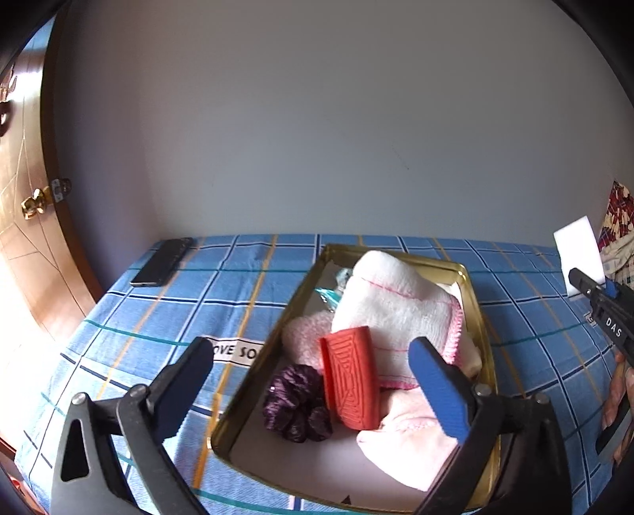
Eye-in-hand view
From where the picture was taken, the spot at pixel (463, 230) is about 43.2 cm away.
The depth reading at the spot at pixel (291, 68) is 29.5 cm.
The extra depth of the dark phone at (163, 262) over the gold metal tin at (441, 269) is 10.4 cm.
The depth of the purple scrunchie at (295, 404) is 15.1 cm.
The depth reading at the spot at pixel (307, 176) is 40.4 cm.
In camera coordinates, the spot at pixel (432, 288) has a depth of 18.4 cm.
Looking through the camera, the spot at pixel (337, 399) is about 15.5 cm away.
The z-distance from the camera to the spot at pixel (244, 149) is 38.0 cm.
